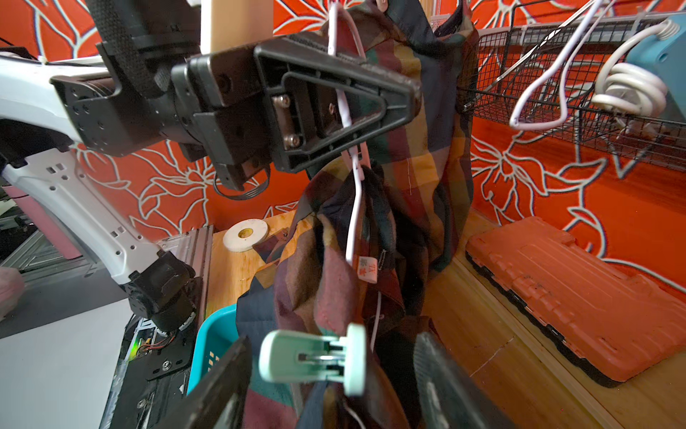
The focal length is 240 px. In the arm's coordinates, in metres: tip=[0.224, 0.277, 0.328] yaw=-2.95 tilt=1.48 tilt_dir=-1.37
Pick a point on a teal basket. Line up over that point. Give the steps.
Teal basket: at (218, 334)
Going straight down, the gripper lands: below the picture
Gap right in the picture ≈ -0.192 m
Gap up in the picture ≈ 0.156 m
Picture right, in the arm's axes = (cos(yaw), sin(yaw)) = (cos(-2.95), sin(-2.95)) = (-0.982, -0.190)
Picture up, in the arm's axes = (-sin(yaw), cos(yaw)) = (0.190, -0.982)
Move = gap right × picture right + gap up × picture up = -0.192 × (-0.982, -0.190) + 0.156 × (0.190, -0.982) = (0.218, -0.117) m
New position = tip + move = (0.224, 0.277) + (0.218, -0.117) = (0.442, 0.160) m
Length of the move = √(0.218² + (-0.117)²) = 0.247 m
Lined up before moving (within 0.02 m)? 0.247 ≥ 0.02, so no
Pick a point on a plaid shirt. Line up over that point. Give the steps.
Plaid shirt: at (406, 173)
Going straight down, the gripper lands: below the picture
Gap right in the picture ≈ 0.110 m
Gap up in the picture ≈ 0.326 m
Picture right, in the arm's axes = (cos(yaw), sin(yaw)) = (cos(-2.95), sin(-2.95)) = (-0.982, -0.190)
Picture up, in the arm's axes = (-sin(yaw), cos(yaw)) = (0.190, -0.982)
Move = gap right × picture right + gap up × picture up = 0.110 × (-0.982, -0.190) + 0.326 × (0.190, -0.982) = (-0.046, -0.341) m
New position = tip + move = (0.224, 0.277) + (-0.046, -0.341) = (0.178, -0.064) m
Length of the move = √((-0.046)² + (-0.341)²) = 0.344 m
Lined up before moving (within 0.02 m)? 0.344 ≥ 0.02, so no
